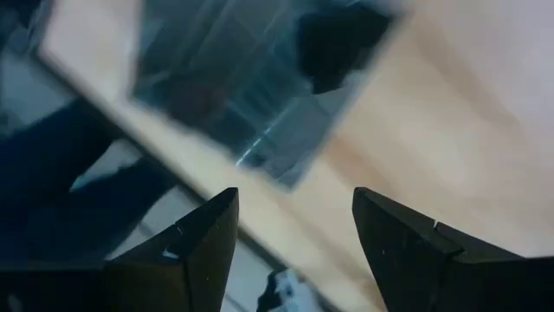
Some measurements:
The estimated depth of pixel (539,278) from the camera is 43 mm.
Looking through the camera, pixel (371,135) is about 153 mm away.
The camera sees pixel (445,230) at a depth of 73 mm.
